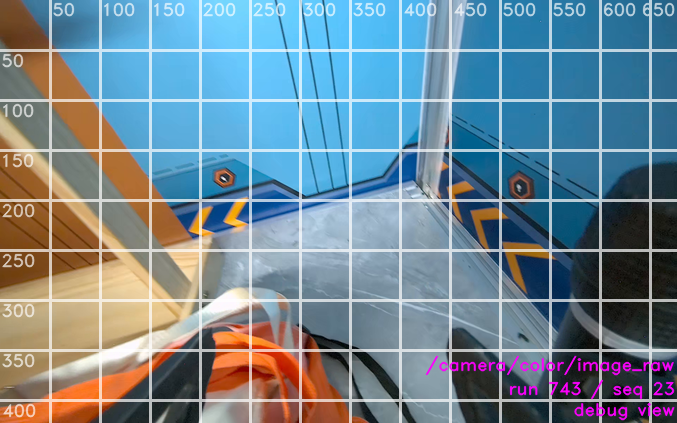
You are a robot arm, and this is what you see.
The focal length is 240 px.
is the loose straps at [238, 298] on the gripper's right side nope
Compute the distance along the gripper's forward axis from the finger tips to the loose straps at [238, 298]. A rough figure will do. about 17 centimetres
